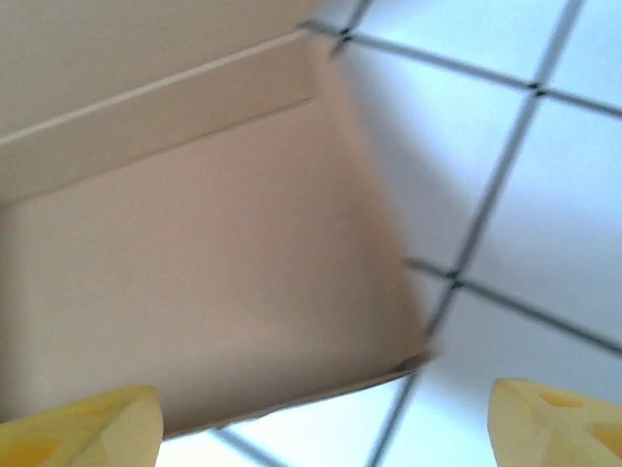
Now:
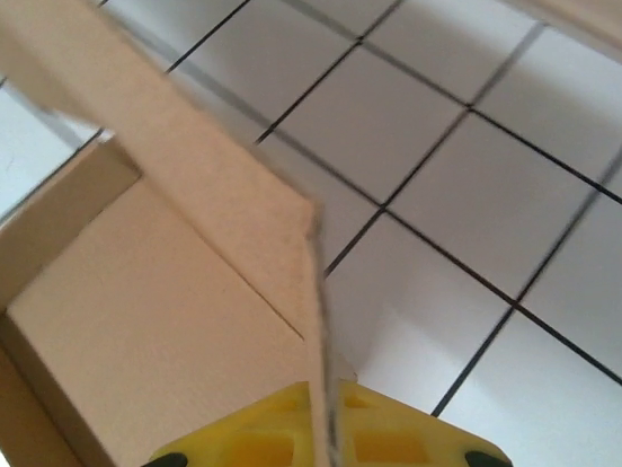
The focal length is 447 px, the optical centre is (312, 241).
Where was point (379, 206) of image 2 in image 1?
[531, 89]
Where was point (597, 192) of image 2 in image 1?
out of view
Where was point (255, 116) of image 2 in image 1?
[319, 28]
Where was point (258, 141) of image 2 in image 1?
[334, 56]
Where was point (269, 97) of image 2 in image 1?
[329, 0]
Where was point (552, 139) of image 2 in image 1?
out of view
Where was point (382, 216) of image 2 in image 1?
[540, 99]
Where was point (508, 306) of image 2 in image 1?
out of view
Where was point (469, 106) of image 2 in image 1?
out of view
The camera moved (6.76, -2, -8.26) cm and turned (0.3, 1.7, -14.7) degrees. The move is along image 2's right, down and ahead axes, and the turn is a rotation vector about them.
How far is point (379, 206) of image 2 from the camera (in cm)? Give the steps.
Same point in image 1: (531, 89)
Lens distortion: small
Without the rotation = (531, 89) rotated by (-0.3, -1.7, 14.7) degrees = (545, 152)
Shift in x = 545 − 379 = 166 px
Pixels from centre = 545 − 312 = 233 px
Depth = (focal length × move right − pixels from centre × move ahead) ÷ shift = (447 × 6.76 − 233 × (-8.26)) ÷ 166 = (3021.72 − (-1924.58)) ÷ 166 = 4946.3 ÷ 166 = 29.8 cm
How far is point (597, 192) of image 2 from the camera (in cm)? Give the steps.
Same point in image 1: out of view, so can't triangulate
Estimated depth ≈ 28.7 cm
